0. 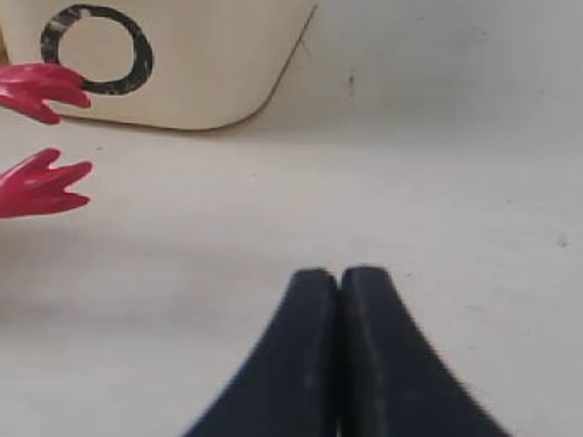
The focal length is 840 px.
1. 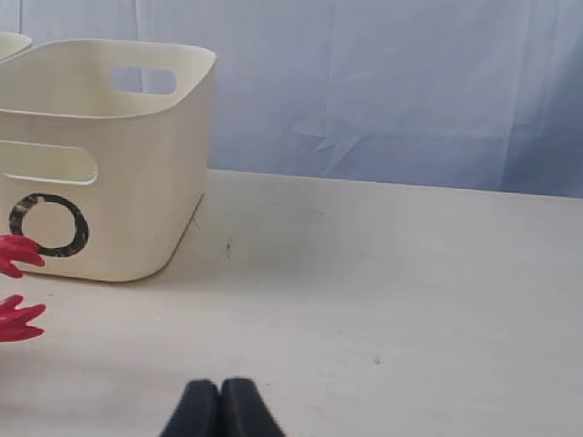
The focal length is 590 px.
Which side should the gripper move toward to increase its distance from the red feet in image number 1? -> right
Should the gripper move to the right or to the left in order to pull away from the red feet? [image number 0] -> right
